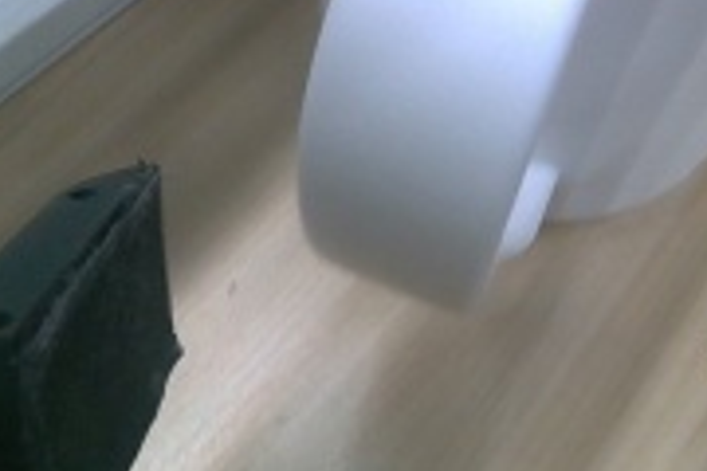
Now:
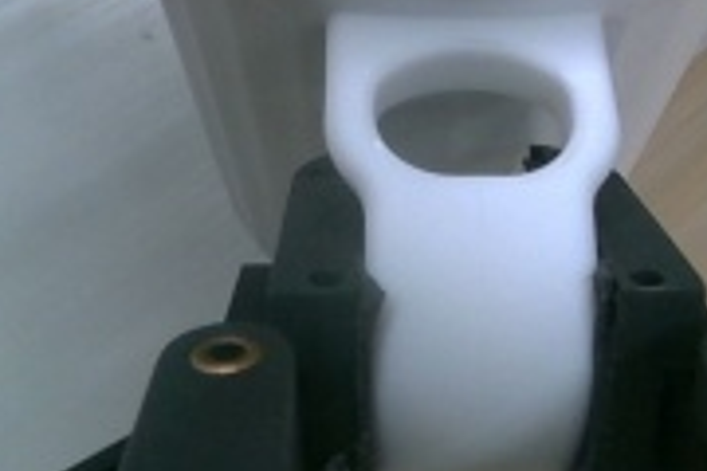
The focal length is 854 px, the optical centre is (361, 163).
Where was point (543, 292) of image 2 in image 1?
moved
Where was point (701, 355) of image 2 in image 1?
on the gripper
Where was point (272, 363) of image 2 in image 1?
on the gripper
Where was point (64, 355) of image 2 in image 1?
out of view
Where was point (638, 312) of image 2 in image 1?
on the gripper
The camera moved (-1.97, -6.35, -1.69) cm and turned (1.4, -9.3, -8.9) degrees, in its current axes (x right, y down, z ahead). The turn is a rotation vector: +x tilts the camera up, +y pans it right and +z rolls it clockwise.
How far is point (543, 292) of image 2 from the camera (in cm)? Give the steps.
In image 1: it moved, so can't triangulate
Estimated depth ≈ 7.9 cm
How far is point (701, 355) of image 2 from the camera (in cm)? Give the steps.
In image 1: it moves with the camera, so can't triangulate
Estimated depth ≈ 7.2 cm
